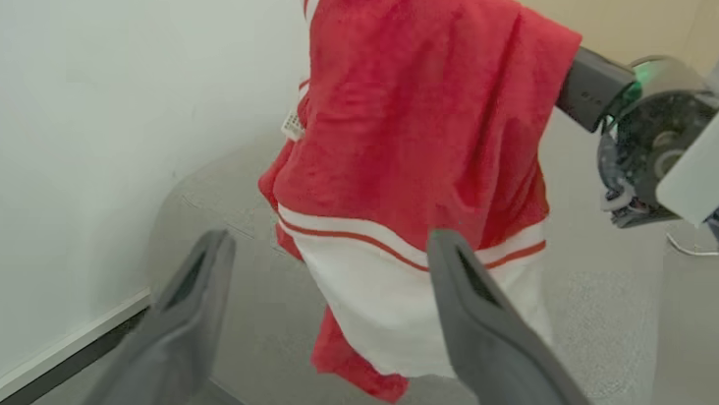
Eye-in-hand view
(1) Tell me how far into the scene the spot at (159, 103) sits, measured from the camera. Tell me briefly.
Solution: Roughly 64.9cm from the viewpoint.
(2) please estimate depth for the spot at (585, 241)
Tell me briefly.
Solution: About 55.1cm from the camera.
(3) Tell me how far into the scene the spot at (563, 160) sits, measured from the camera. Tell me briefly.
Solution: 69.6cm.
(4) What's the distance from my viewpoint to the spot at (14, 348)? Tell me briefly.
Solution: I'd say 57.4cm.
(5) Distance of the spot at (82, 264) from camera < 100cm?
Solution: Yes.
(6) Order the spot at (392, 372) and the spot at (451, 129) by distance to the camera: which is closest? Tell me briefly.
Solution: Looks like the spot at (451, 129).
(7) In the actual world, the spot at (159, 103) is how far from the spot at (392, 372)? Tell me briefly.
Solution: ~52.7cm
